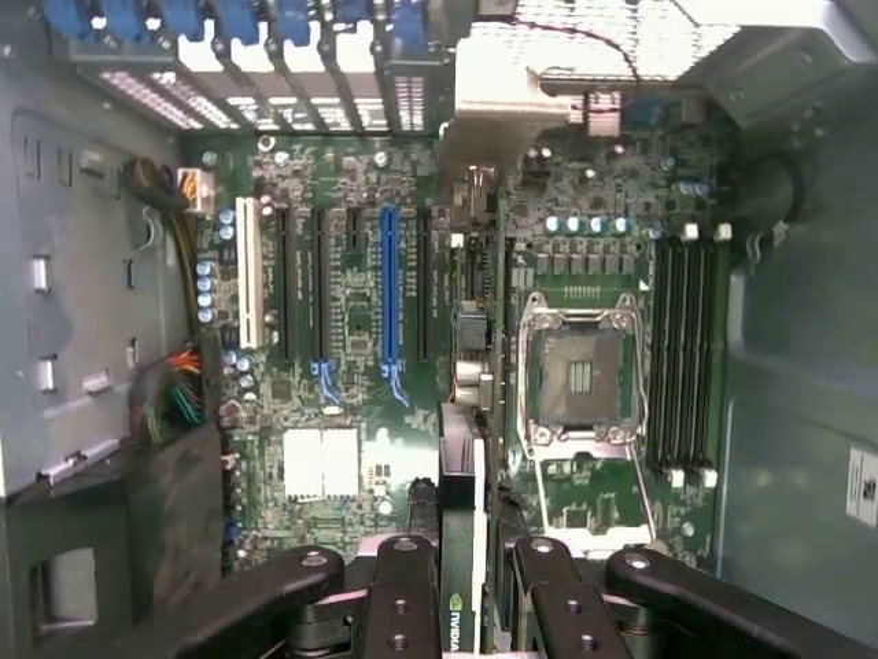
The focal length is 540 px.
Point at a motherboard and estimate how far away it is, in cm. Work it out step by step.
Position in the image: (556, 308)
Endpoints: (224, 359), (722, 342)
Apparent size = √((722 − 224)² + (359 − 342)²) = 498 px
Real size ≈ 30.3 cm
Depth = focal length × real size / apparent size = 540 × 30.3 / 498 = 32.9 cm
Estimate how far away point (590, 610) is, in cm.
8.1
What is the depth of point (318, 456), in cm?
33.0
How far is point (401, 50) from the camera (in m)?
0.207
